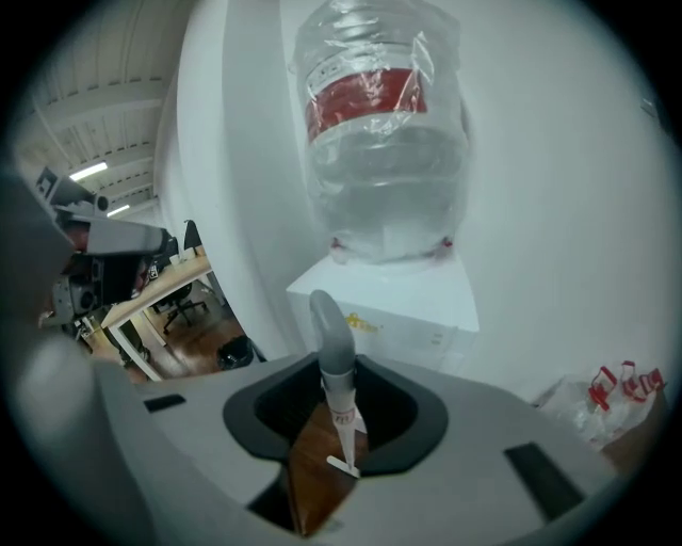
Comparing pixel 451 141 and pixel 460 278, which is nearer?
pixel 451 141

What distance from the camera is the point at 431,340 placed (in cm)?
17.1

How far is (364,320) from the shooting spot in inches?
8.07

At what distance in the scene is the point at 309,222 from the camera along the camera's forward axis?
55.3 cm

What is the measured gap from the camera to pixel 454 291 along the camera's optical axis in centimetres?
19.6

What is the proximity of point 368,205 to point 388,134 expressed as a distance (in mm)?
81

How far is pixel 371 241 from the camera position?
215 millimetres

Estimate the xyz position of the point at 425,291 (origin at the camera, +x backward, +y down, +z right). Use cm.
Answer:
(-20.2, 2.7, 11.5)

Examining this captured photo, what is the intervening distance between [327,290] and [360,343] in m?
0.097

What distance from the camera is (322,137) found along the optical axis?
6.56 inches

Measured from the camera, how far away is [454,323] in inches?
6.02

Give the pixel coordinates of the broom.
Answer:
(338,411)

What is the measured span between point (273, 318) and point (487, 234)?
2.105 feet

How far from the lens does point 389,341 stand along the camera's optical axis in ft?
0.665

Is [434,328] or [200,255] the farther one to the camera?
[200,255]

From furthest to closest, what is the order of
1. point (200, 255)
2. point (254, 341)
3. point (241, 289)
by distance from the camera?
1. point (200, 255)
2. point (254, 341)
3. point (241, 289)

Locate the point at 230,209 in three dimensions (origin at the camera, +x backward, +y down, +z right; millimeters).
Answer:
(-355, -161, -287)

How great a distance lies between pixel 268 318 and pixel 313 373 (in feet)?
1.591
